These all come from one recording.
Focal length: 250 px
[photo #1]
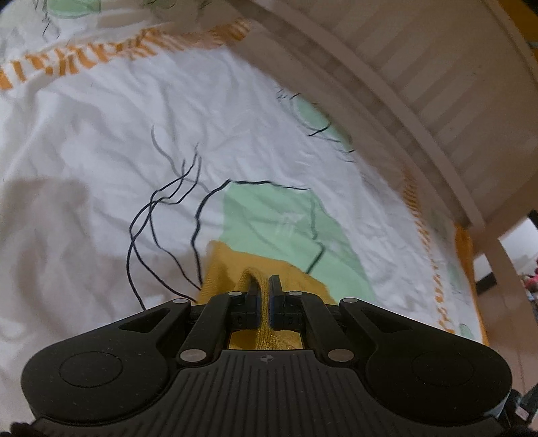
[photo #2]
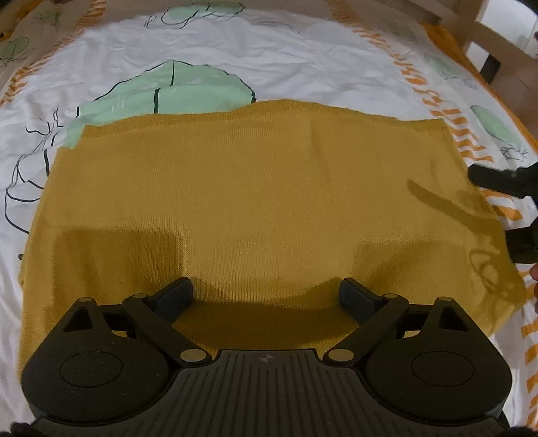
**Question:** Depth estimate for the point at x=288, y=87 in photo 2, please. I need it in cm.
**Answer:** 25.0 centimeters

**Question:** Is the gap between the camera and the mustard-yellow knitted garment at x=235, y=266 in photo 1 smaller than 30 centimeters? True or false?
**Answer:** true

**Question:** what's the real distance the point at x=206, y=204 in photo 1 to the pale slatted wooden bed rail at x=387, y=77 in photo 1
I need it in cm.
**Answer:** 96.5 centimeters

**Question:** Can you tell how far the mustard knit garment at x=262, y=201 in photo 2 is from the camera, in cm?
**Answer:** 16.4 centimeters

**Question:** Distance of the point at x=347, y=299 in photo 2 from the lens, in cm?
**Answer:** 11.8 centimeters

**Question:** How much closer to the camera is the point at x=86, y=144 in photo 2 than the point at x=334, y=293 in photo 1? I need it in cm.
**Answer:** 7.6 centimeters

